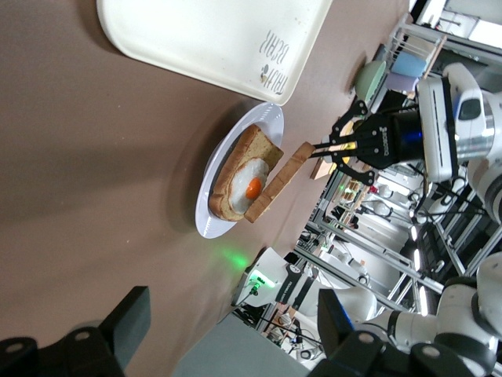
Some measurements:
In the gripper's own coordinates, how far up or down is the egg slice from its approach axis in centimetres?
Up by 5.7 centimetres

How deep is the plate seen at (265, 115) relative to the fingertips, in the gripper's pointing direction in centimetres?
27.0 centimetres

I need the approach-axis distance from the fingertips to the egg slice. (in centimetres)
28.6 centimetres

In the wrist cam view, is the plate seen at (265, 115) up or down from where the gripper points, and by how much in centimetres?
Up by 14.4 centimetres

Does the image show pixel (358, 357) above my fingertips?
No

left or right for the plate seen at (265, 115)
Right

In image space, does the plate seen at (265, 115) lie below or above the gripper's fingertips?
Above

